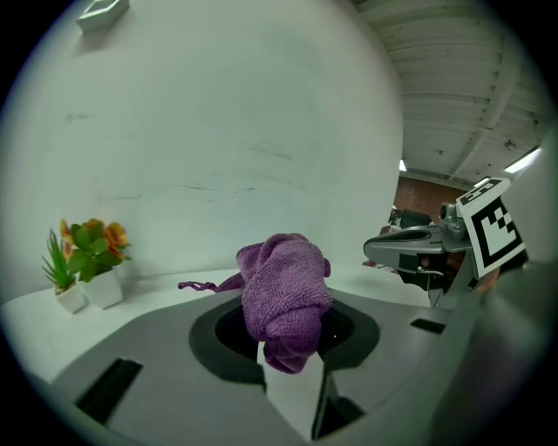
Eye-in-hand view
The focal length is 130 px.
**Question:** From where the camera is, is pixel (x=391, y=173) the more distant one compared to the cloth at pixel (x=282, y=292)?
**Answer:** Yes.

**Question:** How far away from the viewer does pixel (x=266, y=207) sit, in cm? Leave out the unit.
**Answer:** 30.5

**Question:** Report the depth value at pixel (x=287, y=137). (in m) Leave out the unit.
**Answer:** 0.276

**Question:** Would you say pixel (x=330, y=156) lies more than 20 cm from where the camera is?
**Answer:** Yes.

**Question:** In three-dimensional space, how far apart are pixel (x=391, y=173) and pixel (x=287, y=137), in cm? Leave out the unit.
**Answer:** 110.7

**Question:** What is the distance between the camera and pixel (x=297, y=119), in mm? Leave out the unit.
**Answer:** 274

